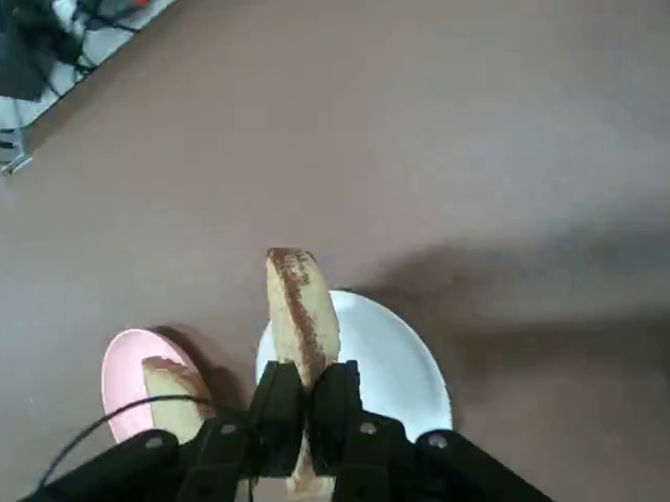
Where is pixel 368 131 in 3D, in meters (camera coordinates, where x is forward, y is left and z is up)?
(0.324, -0.026, 0.095)

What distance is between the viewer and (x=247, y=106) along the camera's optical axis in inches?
15.15

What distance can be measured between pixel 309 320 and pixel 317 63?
0.885 ft

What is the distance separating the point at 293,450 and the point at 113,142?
1.657ft

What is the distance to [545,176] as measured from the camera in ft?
0.863

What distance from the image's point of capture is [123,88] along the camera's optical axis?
0.478 metres

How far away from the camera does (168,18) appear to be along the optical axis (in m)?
0.426

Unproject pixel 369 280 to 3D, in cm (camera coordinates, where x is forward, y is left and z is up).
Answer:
(33.8, -2.8, -2.5)

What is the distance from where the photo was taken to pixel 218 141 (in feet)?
1.343

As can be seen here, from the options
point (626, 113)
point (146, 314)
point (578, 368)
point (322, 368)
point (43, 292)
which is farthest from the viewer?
point (43, 292)

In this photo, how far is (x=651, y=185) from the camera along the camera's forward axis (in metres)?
0.235

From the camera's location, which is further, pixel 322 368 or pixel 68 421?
pixel 68 421

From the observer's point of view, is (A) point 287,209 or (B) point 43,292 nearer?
(A) point 287,209

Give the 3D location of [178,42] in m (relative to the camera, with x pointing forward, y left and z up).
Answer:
(0.423, 0.164, 0.217)

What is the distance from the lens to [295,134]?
0.360 meters

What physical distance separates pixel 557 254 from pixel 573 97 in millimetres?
99

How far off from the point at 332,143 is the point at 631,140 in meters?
0.208

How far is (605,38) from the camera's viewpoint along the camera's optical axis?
9.41 inches

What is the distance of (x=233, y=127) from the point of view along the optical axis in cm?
39.7

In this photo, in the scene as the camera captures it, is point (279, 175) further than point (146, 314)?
No

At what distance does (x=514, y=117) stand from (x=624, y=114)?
0.201 ft

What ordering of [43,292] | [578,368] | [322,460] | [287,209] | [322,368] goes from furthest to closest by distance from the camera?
[43,292]
[287,209]
[578,368]
[322,368]
[322,460]
